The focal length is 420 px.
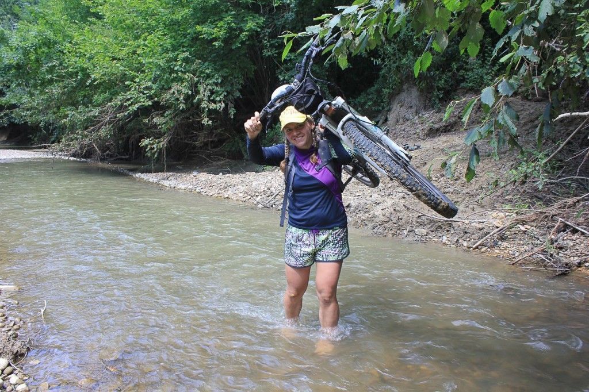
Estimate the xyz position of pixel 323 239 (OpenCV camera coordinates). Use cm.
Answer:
(23, 34, 328)

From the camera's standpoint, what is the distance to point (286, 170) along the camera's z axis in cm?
341

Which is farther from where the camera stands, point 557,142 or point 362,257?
point 557,142

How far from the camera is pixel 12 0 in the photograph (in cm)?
3769

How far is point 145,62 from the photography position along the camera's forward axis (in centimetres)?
1434

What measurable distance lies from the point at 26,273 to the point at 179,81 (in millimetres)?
10497

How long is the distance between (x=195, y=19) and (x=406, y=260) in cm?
1179

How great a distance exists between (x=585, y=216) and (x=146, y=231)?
266 inches

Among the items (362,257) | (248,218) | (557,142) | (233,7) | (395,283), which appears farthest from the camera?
(233,7)

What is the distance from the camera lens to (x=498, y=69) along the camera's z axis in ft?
36.5

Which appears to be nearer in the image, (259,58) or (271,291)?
(271,291)

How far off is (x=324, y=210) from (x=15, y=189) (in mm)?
11468

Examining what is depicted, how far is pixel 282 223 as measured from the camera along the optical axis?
3.56 m

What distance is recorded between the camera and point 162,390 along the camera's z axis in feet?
9.54

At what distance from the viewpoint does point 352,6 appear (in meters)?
2.33

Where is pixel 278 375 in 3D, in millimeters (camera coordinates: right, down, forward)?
(-119, 1342, 3127)

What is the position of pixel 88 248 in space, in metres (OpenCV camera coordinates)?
(-3.06, 0.78, 6.19)

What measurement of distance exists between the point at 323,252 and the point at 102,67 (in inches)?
597

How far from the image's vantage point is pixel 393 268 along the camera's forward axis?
18.1 feet

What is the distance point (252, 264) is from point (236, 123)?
1274cm

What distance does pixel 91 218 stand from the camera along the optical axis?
8258mm

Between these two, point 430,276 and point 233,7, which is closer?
point 430,276

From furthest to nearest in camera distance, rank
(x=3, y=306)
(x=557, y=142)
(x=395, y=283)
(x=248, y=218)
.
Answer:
(x=248, y=218)
(x=557, y=142)
(x=395, y=283)
(x=3, y=306)
